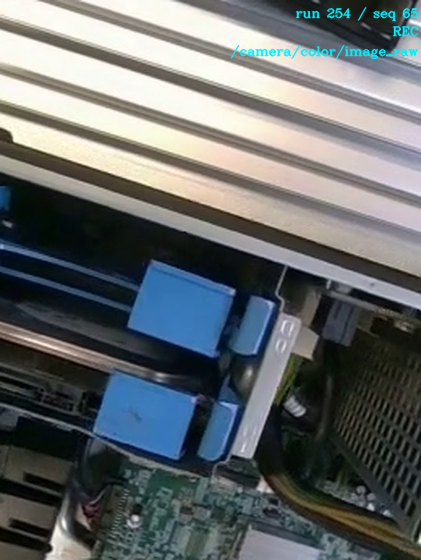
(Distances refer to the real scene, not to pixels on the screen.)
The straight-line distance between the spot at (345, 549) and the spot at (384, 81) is 24.3cm.
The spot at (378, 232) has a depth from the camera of 34.2cm.
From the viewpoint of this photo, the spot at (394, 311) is 19.6cm away.
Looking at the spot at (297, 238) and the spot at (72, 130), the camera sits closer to the spot at (297, 238).
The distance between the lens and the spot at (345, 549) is 32.7cm.
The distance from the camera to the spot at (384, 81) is 33.7cm.
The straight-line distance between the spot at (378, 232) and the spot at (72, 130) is 16.8cm.
